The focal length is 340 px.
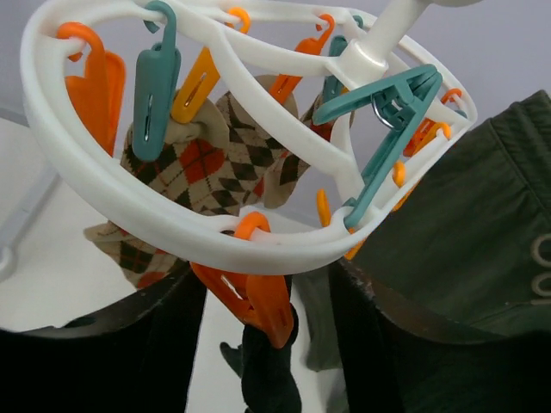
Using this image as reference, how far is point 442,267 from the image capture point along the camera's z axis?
387 millimetres

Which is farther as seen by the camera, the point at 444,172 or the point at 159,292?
the point at 444,172

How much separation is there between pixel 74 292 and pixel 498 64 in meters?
0.72

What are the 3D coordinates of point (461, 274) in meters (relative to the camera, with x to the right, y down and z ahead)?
(0.205, 0.072, 0.368)

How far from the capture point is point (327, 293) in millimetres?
563

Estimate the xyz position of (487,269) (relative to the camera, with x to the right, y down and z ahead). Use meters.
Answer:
(0.220, 0.063, 0.345)

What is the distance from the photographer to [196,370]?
0.51 m

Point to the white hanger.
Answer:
(129, 202)

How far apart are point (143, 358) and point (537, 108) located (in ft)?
1.24

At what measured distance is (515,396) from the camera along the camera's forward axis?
0.04 meters

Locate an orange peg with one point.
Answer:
(267, 297)

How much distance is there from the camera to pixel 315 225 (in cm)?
78.5

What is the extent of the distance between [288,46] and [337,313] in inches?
18.29

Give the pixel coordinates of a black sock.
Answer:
(271, 387)

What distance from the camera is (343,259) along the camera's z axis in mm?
130

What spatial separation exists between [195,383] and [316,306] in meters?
0.23

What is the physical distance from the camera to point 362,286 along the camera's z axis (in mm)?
101

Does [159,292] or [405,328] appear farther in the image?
[159,292]

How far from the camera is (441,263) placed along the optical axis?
389 millimetres

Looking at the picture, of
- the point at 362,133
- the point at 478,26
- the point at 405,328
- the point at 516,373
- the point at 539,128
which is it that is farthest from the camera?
the point at 362,133
